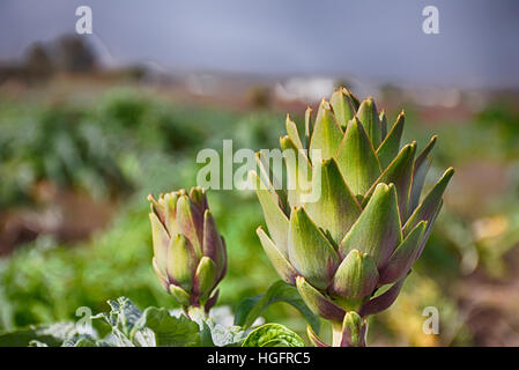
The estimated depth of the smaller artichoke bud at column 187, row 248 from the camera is 19.5 in.
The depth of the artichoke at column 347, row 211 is 18.1 in.
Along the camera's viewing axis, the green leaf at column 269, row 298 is 21.4 in out.
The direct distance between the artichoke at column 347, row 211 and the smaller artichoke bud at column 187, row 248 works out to 3.8 in.
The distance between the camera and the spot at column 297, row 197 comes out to 18.8 in.
